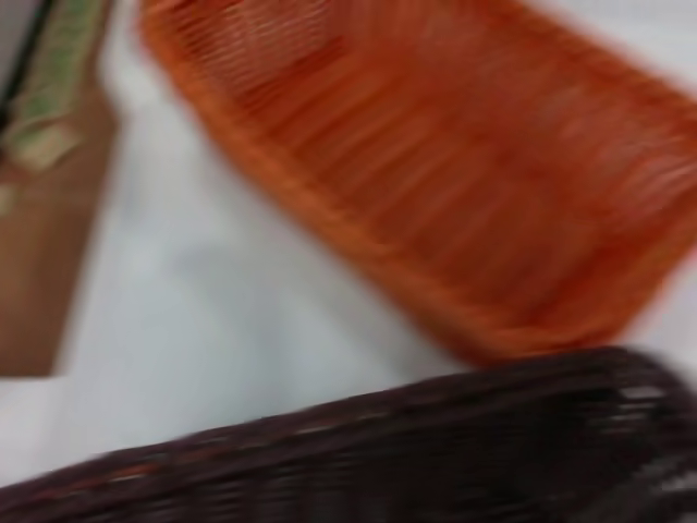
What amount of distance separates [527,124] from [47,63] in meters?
1.516

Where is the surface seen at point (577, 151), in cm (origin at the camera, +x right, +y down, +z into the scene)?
(13.2, -6.6, 39.6)

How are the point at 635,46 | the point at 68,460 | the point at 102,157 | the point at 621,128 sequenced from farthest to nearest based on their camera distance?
the point at 102,157, the point at 635,46, the point at 621,128, the point at 68,460

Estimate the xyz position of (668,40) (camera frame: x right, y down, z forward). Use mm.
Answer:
(246, -175, 525)

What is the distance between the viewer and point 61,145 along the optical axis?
145.5cm

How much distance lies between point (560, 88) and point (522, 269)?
111mm

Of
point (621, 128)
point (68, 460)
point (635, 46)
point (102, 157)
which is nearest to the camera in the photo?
point (68, 460)

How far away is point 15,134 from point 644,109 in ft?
4.702

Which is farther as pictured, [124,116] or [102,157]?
[102,157]

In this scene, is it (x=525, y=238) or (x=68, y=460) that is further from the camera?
(x=525, y=238)

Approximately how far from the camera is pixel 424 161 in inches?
16.30

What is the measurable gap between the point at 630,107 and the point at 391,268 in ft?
0.629

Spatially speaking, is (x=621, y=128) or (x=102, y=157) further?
(x=102, y=157)

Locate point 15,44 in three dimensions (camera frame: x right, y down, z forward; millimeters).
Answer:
(-823, -530, 1610)

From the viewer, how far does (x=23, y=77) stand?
156.7cm

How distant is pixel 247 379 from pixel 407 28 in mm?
258

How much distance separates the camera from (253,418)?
1.047 ft

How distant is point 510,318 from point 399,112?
16.3cm

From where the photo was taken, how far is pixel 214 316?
1.138 feet

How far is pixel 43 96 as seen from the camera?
1.537 meters

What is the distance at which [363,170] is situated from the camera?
1.322 ft

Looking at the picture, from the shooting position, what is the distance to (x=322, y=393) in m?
0.330

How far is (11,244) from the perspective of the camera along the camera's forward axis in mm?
1287
